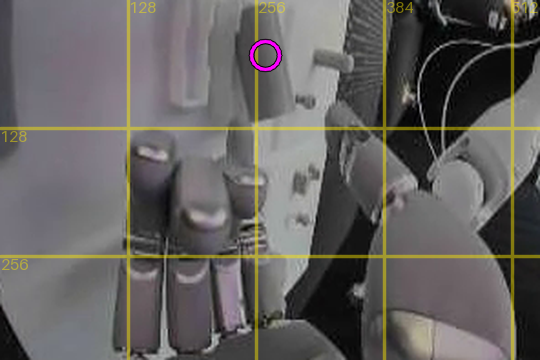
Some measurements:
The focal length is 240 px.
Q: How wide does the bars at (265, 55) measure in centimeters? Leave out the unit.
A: 3.2
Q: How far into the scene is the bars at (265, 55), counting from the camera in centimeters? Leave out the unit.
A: 14.6
